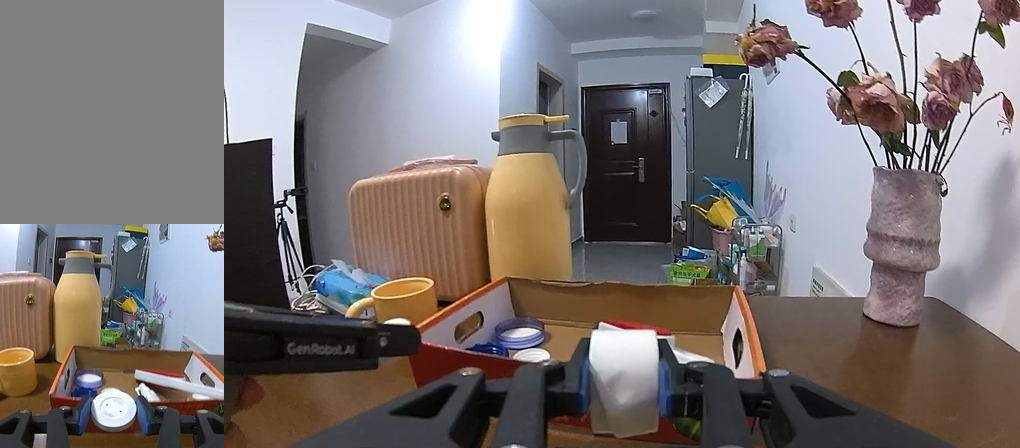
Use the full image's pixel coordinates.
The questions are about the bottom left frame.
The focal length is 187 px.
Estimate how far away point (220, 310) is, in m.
1.063
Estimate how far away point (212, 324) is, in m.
1.155
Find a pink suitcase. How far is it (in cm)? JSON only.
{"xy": [6, 317], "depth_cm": 44.5}
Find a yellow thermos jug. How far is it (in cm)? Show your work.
Pixel: (78, 315)
Endpoints: (53, 302), (102, 309)
Size in the image = sqrt((102 - 53)^2 + (309 - 302)^2) = 49 px
Actual size: about 13.7 cm
Depth = focal length * actual size / size in the image = 187 * 13.7 / 49 = 52.3 cm
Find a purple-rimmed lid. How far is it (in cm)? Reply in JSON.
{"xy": [89, 378], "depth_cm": 44.5}
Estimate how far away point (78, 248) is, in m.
4.114
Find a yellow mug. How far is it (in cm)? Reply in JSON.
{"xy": [12, 371], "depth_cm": 32.9}
